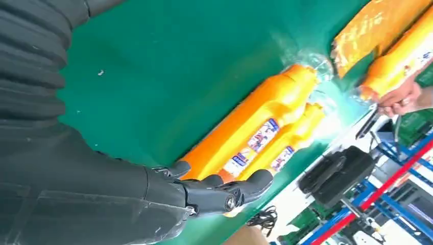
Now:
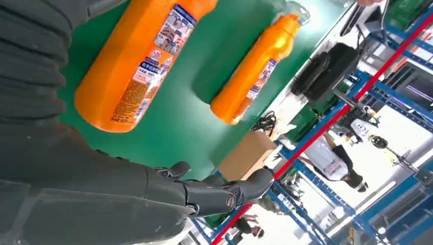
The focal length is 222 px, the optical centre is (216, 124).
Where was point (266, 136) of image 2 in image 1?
[262, 234]
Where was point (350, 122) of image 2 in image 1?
[352, 233]
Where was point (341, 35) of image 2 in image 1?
[356, 138]
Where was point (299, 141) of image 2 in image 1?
[297, 243]
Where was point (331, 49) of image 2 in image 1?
[345, 151]
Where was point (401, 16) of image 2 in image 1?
[403, 134]
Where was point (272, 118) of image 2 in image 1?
[273, 214]
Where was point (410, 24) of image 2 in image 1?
[413, 143]
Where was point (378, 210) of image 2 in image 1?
out of view
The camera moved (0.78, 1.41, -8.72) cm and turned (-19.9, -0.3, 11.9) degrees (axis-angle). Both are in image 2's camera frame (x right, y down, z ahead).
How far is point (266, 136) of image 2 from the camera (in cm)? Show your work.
Same point in image 1: (262, 234)
Lens distortion: small
Corrected for the turn = (262, 234) rotated by (19.9, 0.3, -11.9) degrees = (271, 139)
Parallax in x = 271 - 266 = 5 px, too small to triangulate
Depth by eye ≈ 94.2 cm
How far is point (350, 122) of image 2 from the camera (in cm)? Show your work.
Same point in image 1: (352, 233)
Lens distortion: small
Corrected for the turn = (352, 233) rotated by (19.9, 0.3, -11.9) degrees = (353, 122)
Parallax in x = 353 - 350 = 3 px, too small to triangulate
Depth by eye ≈ 342.7 cm
